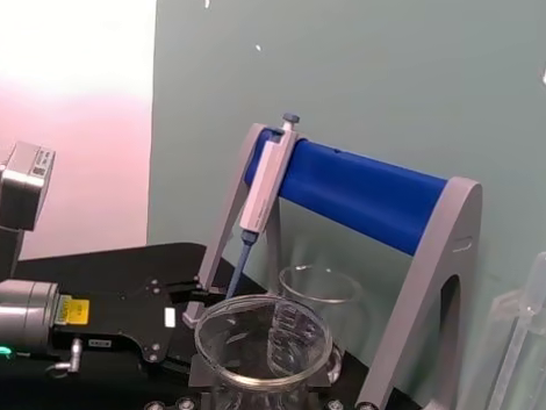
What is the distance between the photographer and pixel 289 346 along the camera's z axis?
170 mm

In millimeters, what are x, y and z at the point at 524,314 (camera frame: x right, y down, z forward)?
(196, 86, 369)

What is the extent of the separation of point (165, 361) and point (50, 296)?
0.340ft

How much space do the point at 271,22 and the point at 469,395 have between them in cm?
54.9

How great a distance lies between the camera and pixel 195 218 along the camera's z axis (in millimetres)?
924

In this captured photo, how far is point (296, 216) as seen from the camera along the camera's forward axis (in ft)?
2.226

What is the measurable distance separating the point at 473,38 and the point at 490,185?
139mm

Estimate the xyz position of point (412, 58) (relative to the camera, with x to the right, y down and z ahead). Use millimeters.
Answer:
(148, -155, 505)

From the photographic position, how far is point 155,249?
2.679 feet

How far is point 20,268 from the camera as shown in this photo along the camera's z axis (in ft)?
2.203

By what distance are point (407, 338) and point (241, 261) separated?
0.697 feet

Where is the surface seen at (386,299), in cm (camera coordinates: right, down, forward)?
(13.5, 11.3, 55.5)

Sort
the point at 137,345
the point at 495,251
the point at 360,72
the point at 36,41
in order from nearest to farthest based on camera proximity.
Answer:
the point at 137,345, the point at 495,251, the point at 360,72, the point at 36,41

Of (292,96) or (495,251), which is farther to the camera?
(292,96)

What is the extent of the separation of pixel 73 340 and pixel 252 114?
484 mm

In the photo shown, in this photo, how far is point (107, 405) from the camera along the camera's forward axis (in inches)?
17.13

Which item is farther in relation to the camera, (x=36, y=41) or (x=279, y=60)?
(x=36, y=41)

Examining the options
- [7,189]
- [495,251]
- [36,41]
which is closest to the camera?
[7,189]

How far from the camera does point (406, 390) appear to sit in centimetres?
53.9

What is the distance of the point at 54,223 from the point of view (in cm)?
100.1

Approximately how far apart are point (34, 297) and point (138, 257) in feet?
1.464

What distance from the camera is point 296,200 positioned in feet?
1.662

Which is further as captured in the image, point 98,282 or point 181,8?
point 181,8
